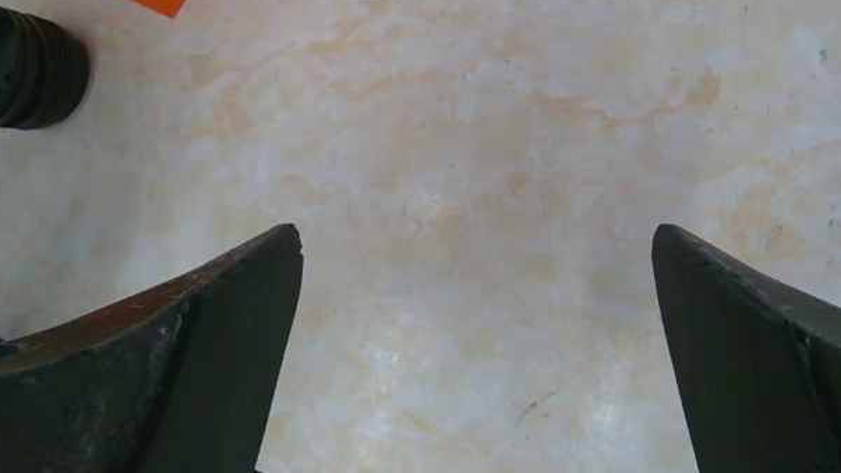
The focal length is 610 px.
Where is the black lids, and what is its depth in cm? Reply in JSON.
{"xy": [16, 67], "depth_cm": 44.5}
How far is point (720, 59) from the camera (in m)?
0.314
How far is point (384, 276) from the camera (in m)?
0.362
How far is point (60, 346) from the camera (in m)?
0.075
